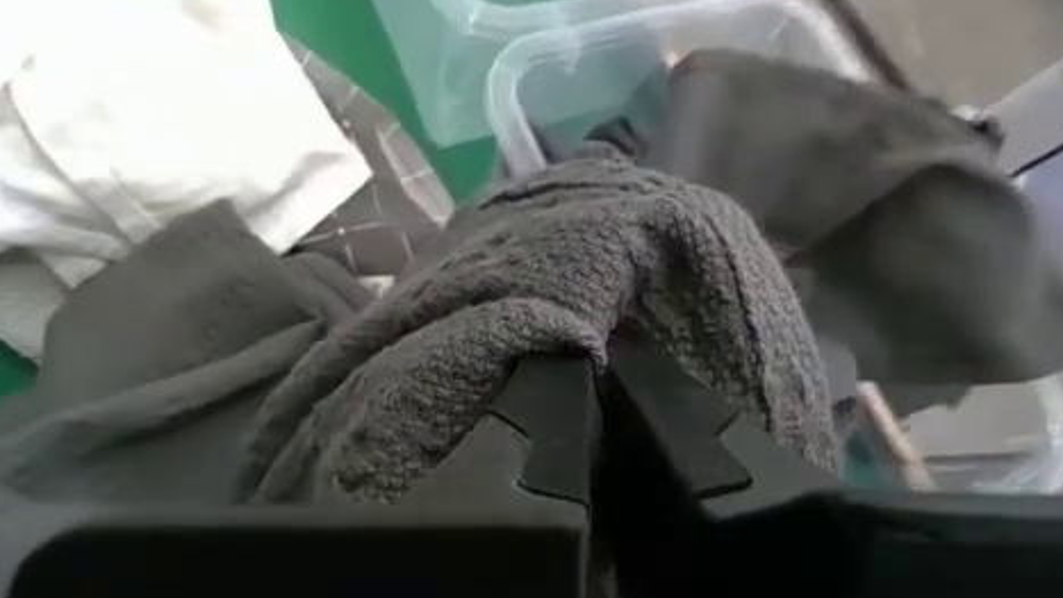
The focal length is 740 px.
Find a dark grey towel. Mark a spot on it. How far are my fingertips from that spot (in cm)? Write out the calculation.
Where the fingertips would meet: at (590, 353), depth: about 10.9 cm
Dark grey towel: at (870, 187), depth: about 32.0 cm
Ahead = object depth - fingertip depth = 32.0 - 10.9 = 21.1 cm
Right of the fingertips: about 14.3 cm
Down from the fingertips: about -3.6 cm
Straight-line distance = sqrt(ahead^2 + right^2 + down^2) = sqrt(21.1^2 + 14.3^2 + (-3.6)^2) = 25.7 cm
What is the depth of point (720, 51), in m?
0.351
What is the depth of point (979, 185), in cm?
31.5
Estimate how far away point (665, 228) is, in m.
0.108
